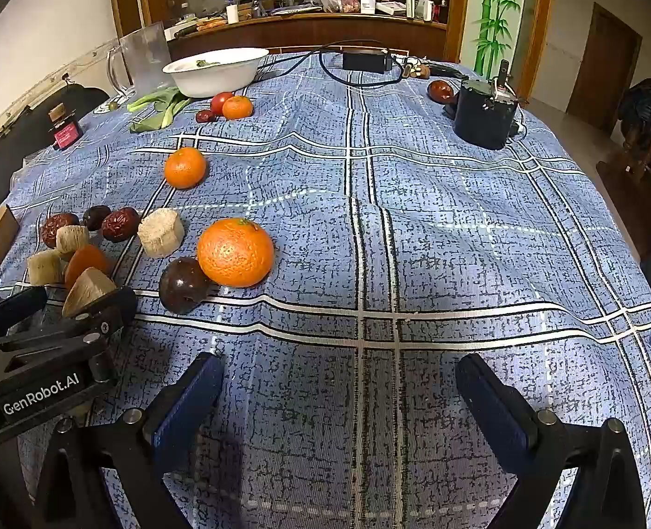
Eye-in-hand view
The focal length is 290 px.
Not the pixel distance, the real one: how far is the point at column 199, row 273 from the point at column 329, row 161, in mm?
130
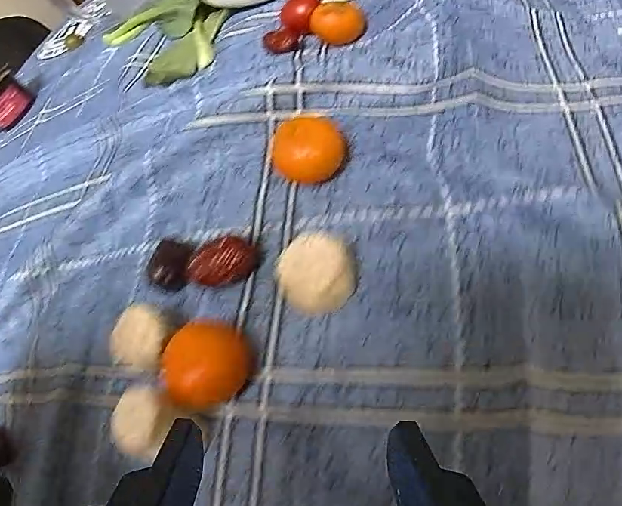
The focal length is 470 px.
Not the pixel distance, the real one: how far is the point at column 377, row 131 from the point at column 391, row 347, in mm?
104
